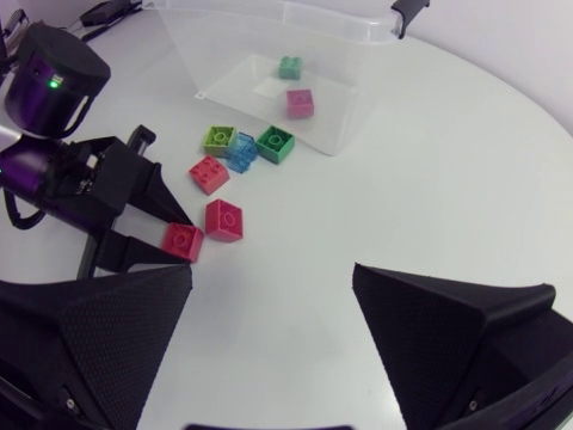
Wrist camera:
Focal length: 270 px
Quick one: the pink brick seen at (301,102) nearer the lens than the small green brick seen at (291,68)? Nope
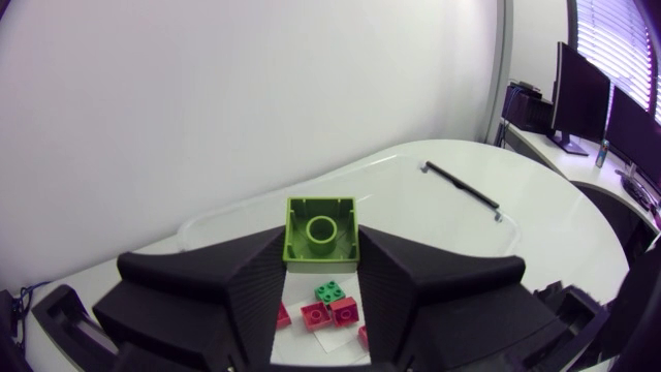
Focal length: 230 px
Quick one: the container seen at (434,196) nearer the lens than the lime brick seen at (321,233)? Nope
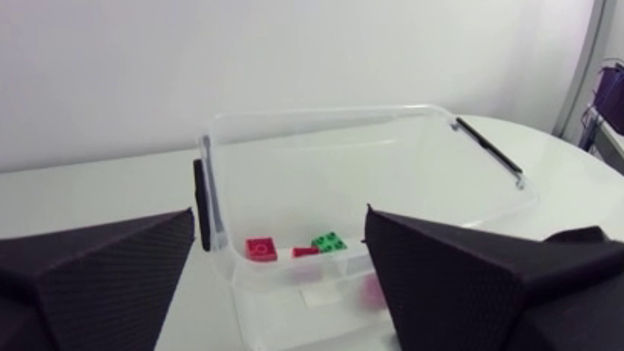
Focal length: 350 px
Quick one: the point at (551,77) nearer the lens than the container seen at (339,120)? Nope
